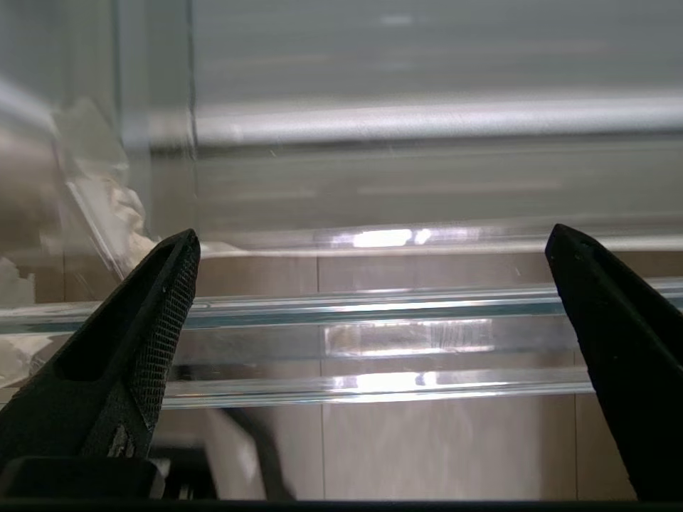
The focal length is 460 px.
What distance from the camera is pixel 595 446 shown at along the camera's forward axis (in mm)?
1109

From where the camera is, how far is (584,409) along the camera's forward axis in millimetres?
1106

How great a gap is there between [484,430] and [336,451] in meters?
0.358

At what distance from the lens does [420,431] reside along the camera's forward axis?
111.1 centimetres

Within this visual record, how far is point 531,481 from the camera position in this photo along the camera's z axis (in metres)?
1.113

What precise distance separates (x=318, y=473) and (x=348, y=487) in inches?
3.10

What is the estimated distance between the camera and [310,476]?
1.127m

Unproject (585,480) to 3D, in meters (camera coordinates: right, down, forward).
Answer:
(0.581, 0.536, 1.113)

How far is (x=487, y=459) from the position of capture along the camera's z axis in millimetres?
1112

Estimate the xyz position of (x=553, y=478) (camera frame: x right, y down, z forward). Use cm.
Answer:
(50.5, 53.1, 111.3)

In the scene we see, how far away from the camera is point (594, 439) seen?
110.9cm

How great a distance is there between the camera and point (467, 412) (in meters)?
1.106

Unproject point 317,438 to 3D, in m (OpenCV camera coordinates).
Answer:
(-0.059, 0.440, 1.122)

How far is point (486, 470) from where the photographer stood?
111.2 centimetres
